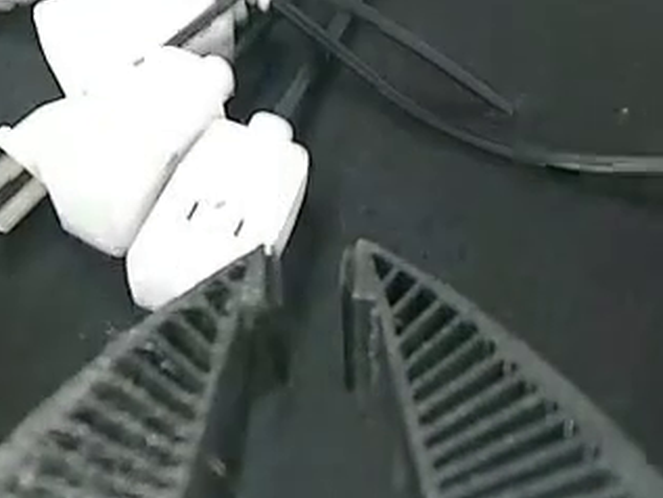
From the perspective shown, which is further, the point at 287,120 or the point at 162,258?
the point at 287,120

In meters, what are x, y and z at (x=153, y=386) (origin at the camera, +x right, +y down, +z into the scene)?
(-0.020, 0.015, 0.108)

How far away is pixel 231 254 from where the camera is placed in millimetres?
226

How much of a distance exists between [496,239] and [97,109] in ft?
0.35

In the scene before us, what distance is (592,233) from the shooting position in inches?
9.92

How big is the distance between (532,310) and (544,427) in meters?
0.15

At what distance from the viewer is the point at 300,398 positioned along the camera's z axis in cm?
23.1

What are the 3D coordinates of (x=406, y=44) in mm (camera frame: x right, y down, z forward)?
(22, -60, 276)

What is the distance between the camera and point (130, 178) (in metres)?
0.23

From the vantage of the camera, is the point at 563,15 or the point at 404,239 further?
the point at 563,15

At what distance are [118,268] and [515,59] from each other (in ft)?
0.42

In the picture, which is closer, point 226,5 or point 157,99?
point 157,99

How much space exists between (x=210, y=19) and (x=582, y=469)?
198 millimetres

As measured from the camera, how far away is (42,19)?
0.27 metres

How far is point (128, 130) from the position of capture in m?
0.23

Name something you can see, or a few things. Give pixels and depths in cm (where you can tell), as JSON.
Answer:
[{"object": "white outlet", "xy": [218, 210], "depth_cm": 23.0}, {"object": "tangled black cords", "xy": [413, 36]}]

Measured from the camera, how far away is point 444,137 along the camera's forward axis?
0.27 meters

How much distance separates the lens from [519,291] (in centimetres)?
24.4
